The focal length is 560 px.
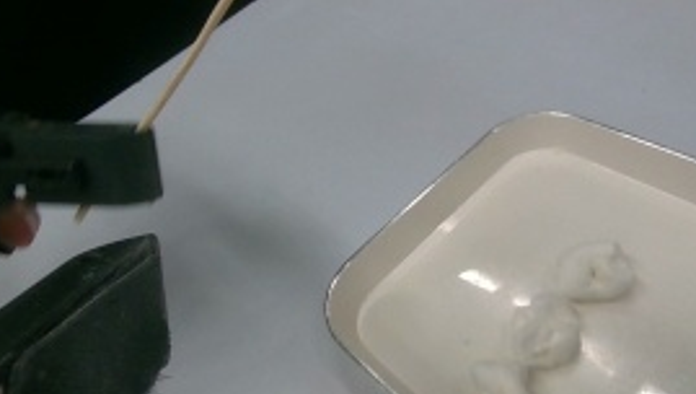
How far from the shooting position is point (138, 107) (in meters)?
0.45

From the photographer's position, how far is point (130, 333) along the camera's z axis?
0.08m

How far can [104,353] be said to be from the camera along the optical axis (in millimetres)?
71

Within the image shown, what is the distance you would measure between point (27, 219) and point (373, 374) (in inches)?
5.27

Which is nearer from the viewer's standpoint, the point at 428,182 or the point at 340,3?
the point at 428,182

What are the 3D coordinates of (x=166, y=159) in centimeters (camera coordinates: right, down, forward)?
(-12.0, -2.5, 38.5)

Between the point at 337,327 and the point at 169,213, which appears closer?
the point at 337,327

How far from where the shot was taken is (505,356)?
0.21 meters

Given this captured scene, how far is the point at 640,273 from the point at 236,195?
217 mm

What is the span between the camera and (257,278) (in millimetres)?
281

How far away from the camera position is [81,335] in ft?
0.22

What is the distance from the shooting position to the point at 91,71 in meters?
0.77

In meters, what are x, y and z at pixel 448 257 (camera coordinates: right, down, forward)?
(0.045, 0.027, 0.248)

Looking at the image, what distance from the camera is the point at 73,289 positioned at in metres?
0.07

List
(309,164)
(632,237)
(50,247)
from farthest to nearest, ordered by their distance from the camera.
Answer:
(50,247) → (309,164) → (632,237)

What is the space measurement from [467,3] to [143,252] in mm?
359

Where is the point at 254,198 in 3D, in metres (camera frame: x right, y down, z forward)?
(-0.053, 0.001, 0.325)

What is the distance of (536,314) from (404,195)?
0.10m

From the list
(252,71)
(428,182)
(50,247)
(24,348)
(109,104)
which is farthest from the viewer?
(109,104)

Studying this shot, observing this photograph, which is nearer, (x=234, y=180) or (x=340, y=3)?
(x=234, y=180)

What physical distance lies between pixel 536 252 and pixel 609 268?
3.2 cm

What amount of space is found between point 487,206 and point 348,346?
3.75 inches

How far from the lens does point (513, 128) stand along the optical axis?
26.9 centimetres
